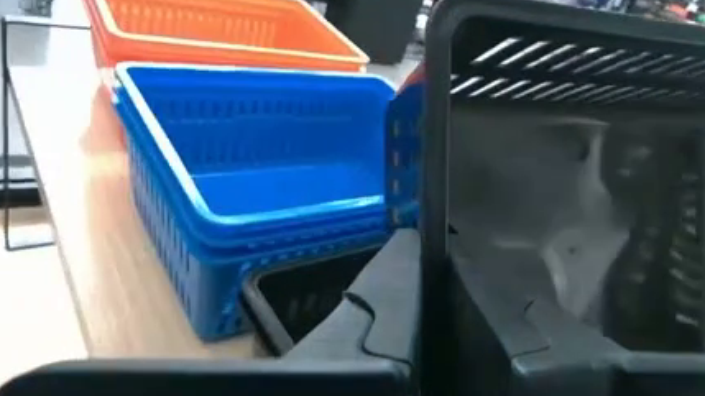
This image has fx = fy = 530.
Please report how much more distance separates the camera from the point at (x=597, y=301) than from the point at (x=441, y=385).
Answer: Approx. 11.4 cm.
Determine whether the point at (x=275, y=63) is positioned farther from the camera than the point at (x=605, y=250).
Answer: Yes.
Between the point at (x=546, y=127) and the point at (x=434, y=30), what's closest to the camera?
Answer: The point at (x=434, y=30).
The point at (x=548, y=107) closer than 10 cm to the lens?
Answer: No.
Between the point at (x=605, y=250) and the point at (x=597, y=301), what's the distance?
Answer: Approx. 2.0 cm.
